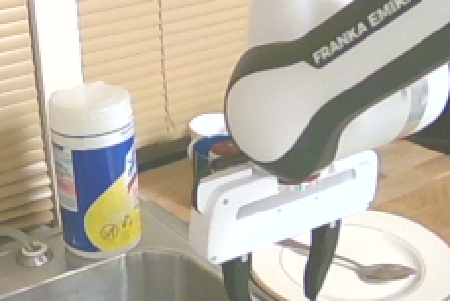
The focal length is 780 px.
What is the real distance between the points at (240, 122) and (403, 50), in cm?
13.5
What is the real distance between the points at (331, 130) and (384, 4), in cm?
9.2
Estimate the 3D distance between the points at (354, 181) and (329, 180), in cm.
3.2
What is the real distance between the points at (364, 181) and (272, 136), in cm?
25.7
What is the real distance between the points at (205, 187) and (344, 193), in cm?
15.6
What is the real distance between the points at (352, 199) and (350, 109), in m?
0.283
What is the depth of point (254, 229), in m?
0.706
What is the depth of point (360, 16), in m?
0.471
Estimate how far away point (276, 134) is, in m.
0.533
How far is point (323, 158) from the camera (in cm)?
53.2
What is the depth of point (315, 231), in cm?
77.3
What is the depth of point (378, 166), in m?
0.744
